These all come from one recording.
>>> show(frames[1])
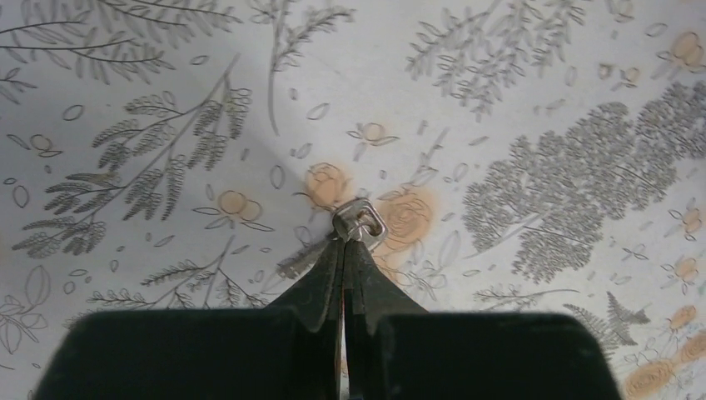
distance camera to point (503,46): 138 mm.
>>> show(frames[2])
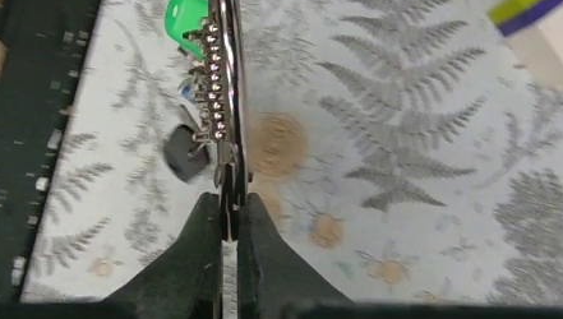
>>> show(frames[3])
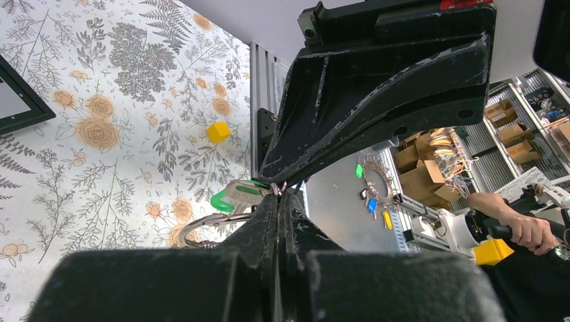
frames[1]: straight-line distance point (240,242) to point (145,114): 61 mm.
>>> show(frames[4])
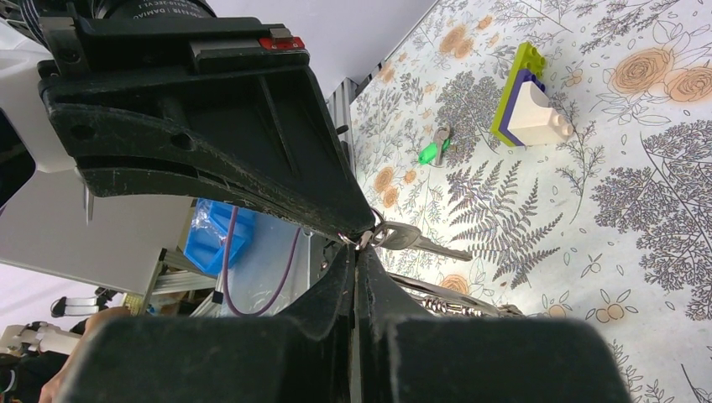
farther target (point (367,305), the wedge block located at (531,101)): The wedge block located at (531,101).
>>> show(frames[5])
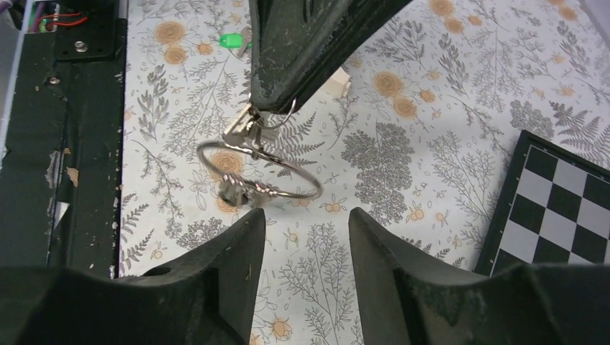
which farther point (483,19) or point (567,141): Point (483,19).
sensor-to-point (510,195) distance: 350 mm.
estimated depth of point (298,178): 360 mm.
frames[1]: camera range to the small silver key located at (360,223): 159 mm.
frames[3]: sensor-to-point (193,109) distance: 484 mm.
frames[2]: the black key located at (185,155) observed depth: 307 mm.
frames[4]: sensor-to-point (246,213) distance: 882 mm.
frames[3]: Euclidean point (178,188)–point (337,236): 339 mm.
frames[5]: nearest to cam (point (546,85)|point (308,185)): Point (308,185).
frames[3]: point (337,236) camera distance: 592 mm.
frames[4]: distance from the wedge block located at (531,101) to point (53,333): 1017 mm.
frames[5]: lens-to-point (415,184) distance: 368 mm.
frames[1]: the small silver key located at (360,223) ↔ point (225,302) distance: 73 mm.
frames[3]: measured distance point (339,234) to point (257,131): 270 mm.
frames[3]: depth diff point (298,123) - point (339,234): -435 mm.
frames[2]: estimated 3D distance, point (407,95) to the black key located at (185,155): 135 mm.
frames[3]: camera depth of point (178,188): 400 mm.
